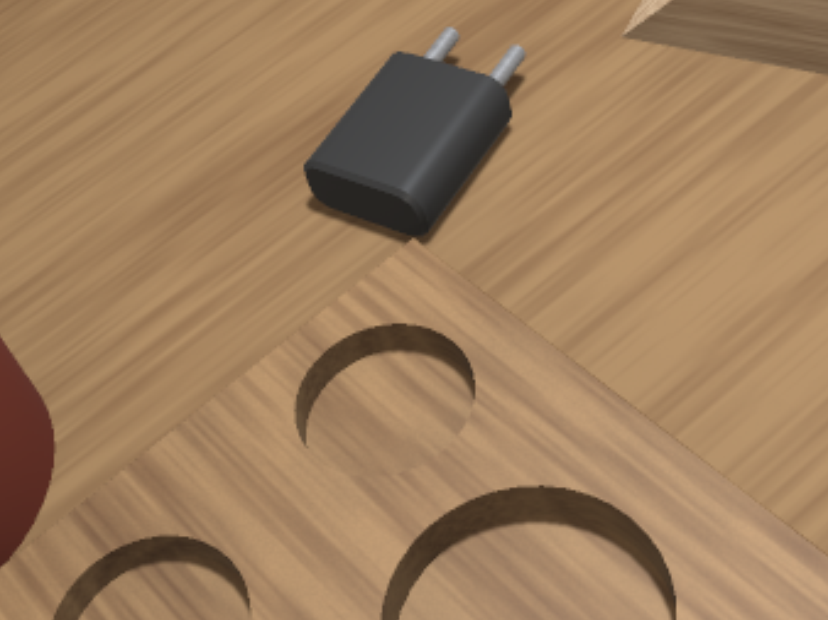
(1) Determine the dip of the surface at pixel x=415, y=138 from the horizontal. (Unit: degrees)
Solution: 0°
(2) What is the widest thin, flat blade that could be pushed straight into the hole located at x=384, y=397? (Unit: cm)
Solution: 3.8 centimeters
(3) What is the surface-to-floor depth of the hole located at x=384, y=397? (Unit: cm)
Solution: 0.9 centimeters
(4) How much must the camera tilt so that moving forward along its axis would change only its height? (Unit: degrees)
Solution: 40°
